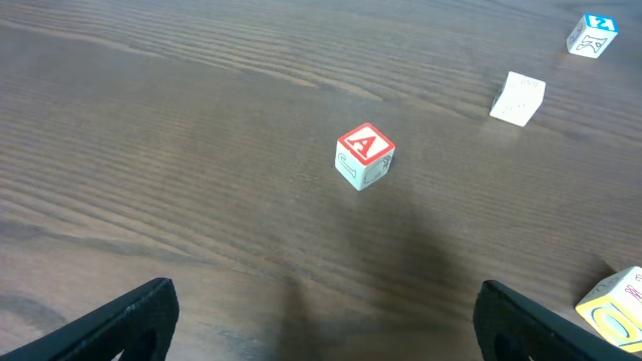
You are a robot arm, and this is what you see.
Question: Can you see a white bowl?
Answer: Nope.

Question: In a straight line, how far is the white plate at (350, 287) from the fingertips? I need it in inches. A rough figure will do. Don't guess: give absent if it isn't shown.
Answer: absent

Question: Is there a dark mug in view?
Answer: Nope.

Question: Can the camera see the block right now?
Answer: Yep.

